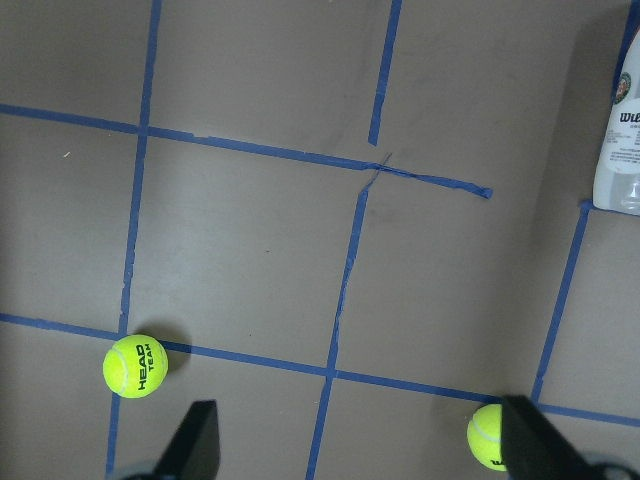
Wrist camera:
Query: Tell me how far into the scene the tennis ball bucket seen at (620, 129) sits, measured from the camera. A rough figure will do.
Result: Approx. 17 in
Query: Give the depth of the surface at (10, 145) relative to the camera. A rough figure will do.
Result: Approx. 20 in
Query: Please tell me the depth of the surface at (105, 118) as seen from the camera. A rough figure will do.
Result: Approx. 20 in
